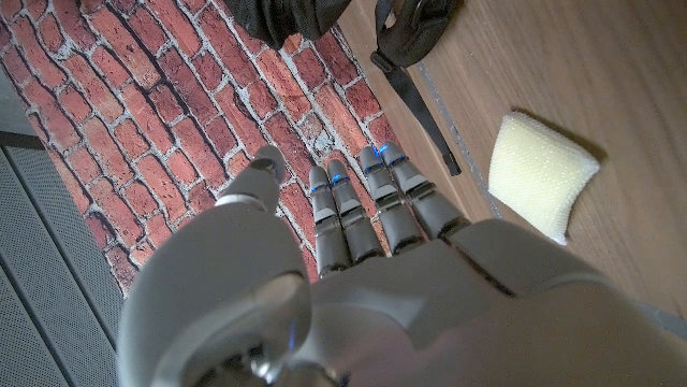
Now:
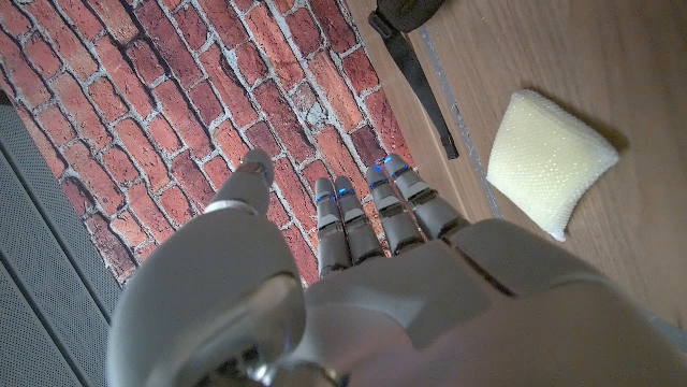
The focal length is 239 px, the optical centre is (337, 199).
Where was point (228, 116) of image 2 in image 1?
[241, 147]
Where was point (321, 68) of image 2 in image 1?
[326, 99]
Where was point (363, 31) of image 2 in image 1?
[364, 65]
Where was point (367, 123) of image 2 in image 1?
[372, 146]
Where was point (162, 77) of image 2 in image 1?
[181, 116]
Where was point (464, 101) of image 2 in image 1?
[461, 123]
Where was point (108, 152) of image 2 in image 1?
[130, 186]
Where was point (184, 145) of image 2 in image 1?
[200, 176]
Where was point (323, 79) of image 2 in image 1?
[329, 108]
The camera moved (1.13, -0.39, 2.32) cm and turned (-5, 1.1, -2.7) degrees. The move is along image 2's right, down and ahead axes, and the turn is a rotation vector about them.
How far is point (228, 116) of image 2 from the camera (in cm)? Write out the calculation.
In image 1: (241, 147)
Lens distortion: small, but non-square pixels can throw off triangulation
Depth ≈ 57.7 cm
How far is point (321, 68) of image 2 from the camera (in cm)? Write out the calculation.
In image 1: (326, 99)
Lens distortion: small, but non-square pixels can throw off triangulation
Depth ≈ 55.1 cm
